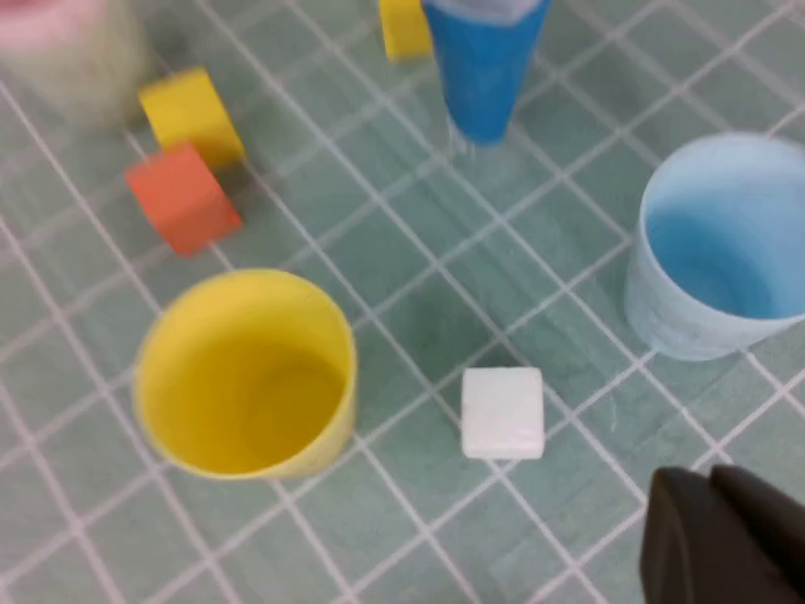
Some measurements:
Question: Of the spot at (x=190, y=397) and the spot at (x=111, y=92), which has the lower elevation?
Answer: The spot at (x=111, y=92) is lower.

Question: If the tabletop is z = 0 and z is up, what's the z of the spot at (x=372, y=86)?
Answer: Its height is 0 millimetres.

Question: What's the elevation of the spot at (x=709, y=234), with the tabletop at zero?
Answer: Its height is 25 millimetres.

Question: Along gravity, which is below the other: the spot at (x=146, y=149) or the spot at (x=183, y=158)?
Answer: The spot at (x=146, y=149) is lower.

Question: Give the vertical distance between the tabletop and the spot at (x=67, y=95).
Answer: Its height is 38 millimetres.

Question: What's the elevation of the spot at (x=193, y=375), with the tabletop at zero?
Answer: Its height is 54 millimetres.

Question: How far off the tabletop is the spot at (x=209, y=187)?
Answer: It's 36 millimetres up.

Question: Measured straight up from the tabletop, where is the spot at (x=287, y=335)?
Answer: It's 35 millimetres up.

